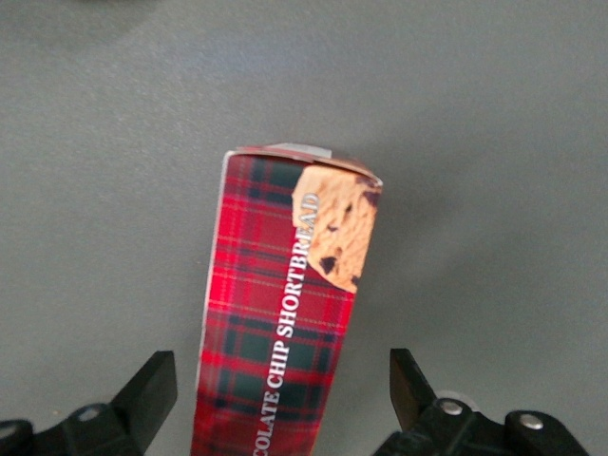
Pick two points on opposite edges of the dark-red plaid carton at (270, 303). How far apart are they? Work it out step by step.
Actual size ≈ 4.4 cm
Endpoints: (206, 294), (350, 314)
Apparent size = √((350 − 206)² + (314 − 294)²) = 145 px
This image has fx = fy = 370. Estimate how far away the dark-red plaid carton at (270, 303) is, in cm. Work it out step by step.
Distance from the camera = focal length × actual size ÷ apparent size = 370 × 4.4 ÷ 145 = 11.2 cm
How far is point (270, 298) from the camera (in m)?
0.112
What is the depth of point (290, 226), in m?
0.106
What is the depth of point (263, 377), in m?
0.117
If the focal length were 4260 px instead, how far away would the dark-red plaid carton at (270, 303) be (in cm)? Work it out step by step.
Distance from the camera = focal length × actual size ÷ apparent size = 4260 × 4.4 ÷ 145 = 129.3 cm
